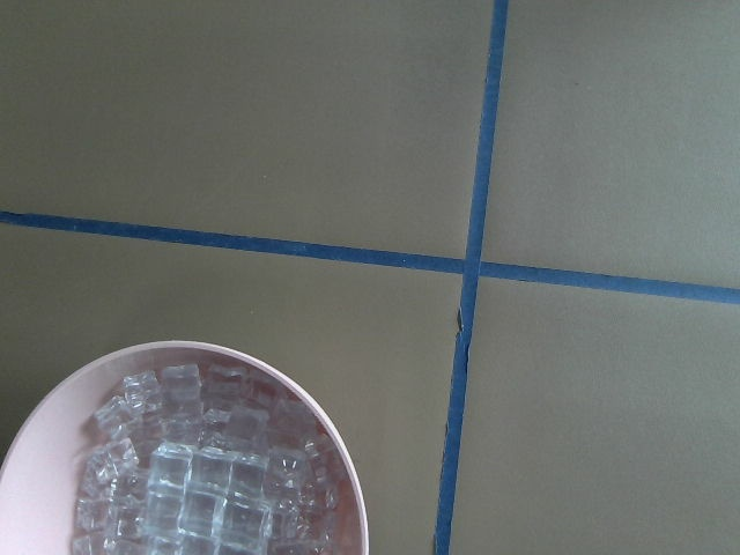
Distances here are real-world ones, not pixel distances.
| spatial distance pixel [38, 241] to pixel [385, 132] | 0.269 metres |
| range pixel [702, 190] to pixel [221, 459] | 0.355 metres |
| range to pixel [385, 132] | 0.380 metres |
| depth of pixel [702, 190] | 0.359 metres |
